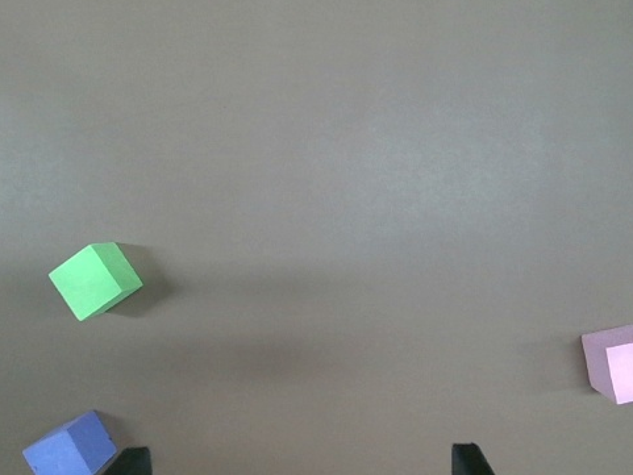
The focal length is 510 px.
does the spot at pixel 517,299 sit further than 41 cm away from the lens yep
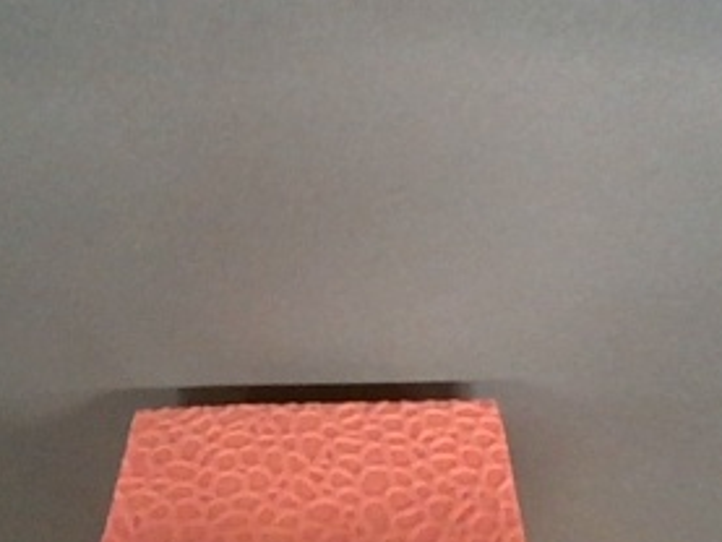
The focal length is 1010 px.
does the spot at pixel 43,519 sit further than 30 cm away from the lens nope
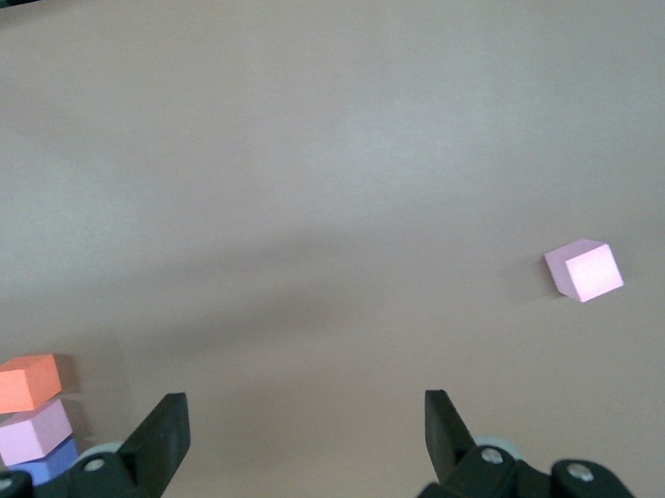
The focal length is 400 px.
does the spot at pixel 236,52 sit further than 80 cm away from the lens nope
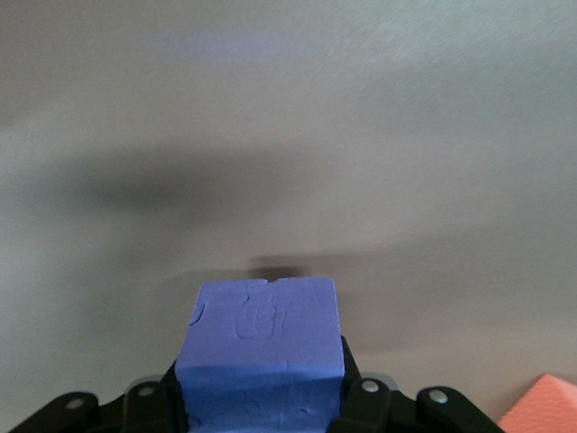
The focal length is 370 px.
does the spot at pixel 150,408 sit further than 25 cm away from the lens nope
